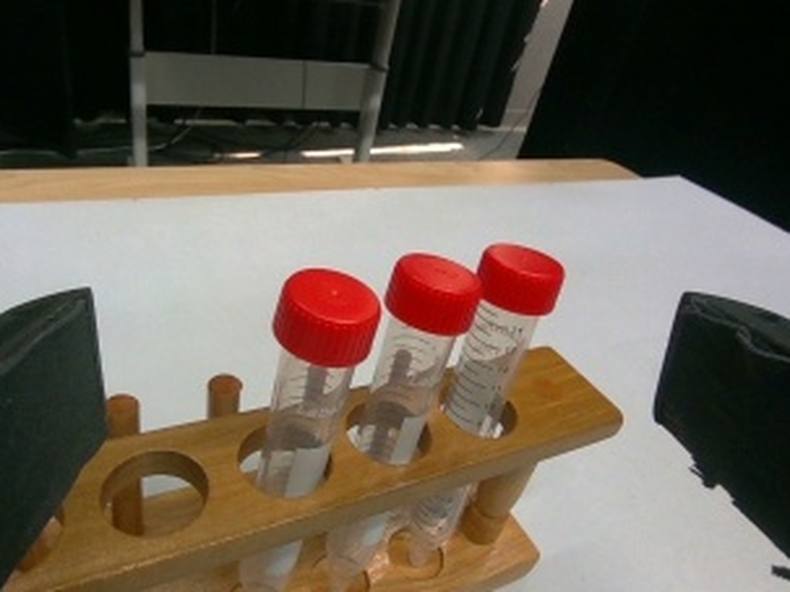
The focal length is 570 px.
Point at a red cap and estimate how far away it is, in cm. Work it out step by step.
Location: (327, 309)
Endpoints: (280, 304), (373, 332)
Size in pixels = √((373 − 280)² + (332 − 304)²) = 97 px
True size ≈ 1.9 cm
Distance = focal length × true size / size in pixels = 570 × 1.9 / 97 = 11.2 cm
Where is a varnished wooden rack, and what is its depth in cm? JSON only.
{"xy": [217, 520], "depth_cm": 12.1}
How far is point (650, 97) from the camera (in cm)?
124.7
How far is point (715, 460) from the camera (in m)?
0.076
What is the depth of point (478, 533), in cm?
20.3
